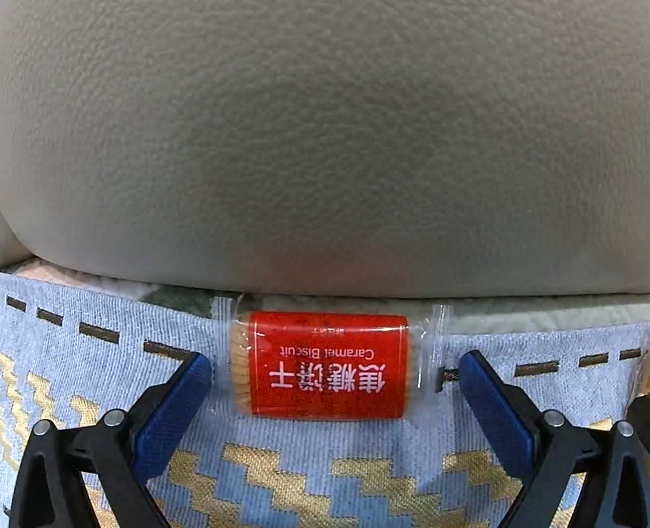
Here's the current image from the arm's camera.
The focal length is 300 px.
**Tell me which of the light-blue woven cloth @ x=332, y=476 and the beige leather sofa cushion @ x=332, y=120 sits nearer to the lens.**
The beige leather sofa cushion.

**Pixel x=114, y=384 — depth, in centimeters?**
11.0 centimeters.

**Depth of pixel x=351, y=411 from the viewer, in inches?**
4.0 inches.

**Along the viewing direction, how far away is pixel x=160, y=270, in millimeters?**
117 millimeters.

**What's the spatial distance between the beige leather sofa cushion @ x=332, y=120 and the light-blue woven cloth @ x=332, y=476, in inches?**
4.5 inches.

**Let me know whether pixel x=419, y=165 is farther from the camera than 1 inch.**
Yes.

